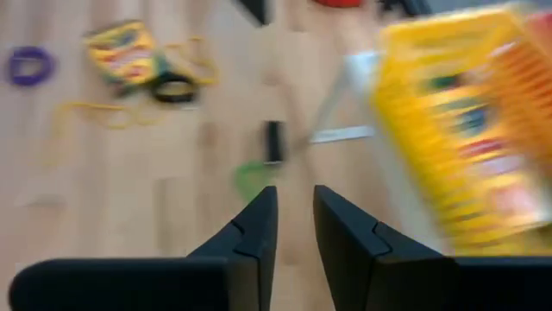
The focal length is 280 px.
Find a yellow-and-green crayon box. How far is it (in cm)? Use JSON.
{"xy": [129, 60], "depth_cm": 34.2}
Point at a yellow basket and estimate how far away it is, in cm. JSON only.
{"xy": [478, 42], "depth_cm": 19.2}
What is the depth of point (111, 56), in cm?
34.2
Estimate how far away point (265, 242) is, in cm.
6.5
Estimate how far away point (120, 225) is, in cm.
27.5
